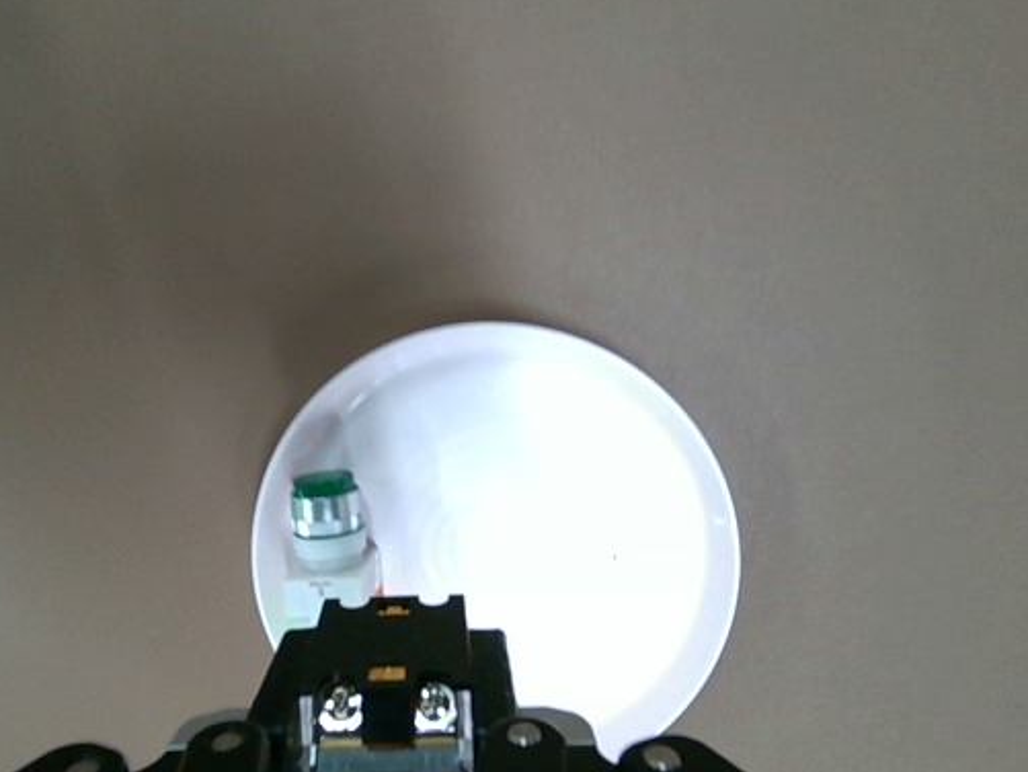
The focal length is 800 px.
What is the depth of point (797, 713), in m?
0.317
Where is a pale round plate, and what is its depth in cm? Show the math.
Location: (538, 483)
Edges: (280, 441), (735, 594)
Size in the image = sqrt((735 - 280)^2 + (594 - 441)^2) = 480 px
Real size ≈ 18.1 cm
Depth = focal length * real size / size in the image = 800 * 18.1 / 480 = 30.2 cm
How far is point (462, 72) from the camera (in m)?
0.294
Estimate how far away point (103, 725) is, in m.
0.341
